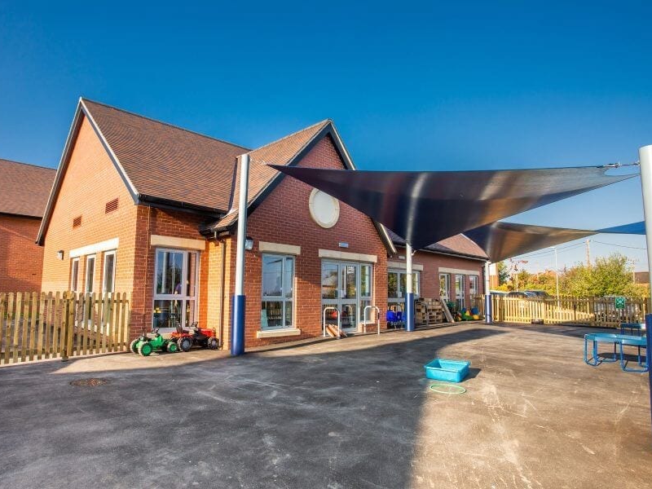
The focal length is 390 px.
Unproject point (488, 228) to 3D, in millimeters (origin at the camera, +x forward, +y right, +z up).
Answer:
(13970, 5852, 573)

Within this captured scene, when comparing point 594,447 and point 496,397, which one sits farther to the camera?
point 496,397

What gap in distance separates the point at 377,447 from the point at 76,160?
1551 centimetres

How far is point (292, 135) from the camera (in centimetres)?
1428

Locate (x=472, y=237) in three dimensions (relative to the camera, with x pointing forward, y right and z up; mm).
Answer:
(15517, 5846, 278)

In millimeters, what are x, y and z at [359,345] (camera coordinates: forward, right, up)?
(10921, 926, -2843)

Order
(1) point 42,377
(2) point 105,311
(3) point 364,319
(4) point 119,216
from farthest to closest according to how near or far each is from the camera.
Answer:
(3) point 364,319, (4) point 119,216, (2) point 105,311, (1) point 42,377

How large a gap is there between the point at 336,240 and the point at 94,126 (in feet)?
27.8

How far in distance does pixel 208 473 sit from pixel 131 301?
282 inches

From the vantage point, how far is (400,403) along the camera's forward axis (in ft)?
17.9

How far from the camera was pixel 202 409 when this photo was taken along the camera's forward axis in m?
5.15

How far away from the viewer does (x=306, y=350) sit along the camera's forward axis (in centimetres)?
1014

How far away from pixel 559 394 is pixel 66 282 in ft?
50.8

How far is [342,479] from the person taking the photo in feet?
10.8

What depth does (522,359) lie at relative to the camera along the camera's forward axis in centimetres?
909

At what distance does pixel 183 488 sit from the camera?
314cm

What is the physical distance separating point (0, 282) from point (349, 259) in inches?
697

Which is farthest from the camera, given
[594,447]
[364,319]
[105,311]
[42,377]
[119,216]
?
[364,319]

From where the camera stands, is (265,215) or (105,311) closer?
(105,311)

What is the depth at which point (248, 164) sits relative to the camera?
9732 millimetres

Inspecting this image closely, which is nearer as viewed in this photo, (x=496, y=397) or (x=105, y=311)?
(x=496, y=397)

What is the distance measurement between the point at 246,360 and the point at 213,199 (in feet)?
16.1

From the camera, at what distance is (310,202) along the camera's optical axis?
488 inches
